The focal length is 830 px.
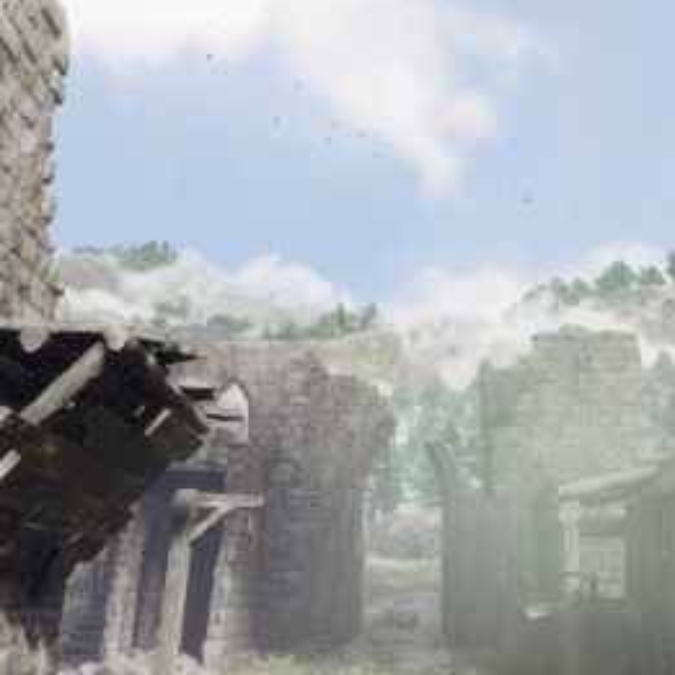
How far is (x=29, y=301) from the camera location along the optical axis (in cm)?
1169

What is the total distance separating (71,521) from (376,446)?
21536 mm

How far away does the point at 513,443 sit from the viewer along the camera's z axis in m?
32.2

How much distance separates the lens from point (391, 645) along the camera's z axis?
29469 mm

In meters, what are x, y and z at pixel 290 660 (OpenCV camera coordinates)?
(-1.32, 9.70, 28.07)

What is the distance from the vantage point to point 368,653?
89.8 feet

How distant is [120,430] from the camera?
11.1 metres

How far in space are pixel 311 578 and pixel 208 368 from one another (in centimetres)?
877

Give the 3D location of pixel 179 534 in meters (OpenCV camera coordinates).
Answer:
(-2.67, 3.22, 15.38)

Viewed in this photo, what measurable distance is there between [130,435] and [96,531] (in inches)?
96.2

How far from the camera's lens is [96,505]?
12.5m

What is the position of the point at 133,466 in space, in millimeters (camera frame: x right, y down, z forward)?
(-2872, 1702, 12555)

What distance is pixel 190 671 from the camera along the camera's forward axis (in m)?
24.3

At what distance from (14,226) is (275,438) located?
888 inches

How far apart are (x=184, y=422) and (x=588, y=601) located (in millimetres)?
13612

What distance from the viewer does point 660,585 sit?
19471 mm

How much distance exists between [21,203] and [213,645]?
18113 mm

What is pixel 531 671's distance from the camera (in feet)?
84.0
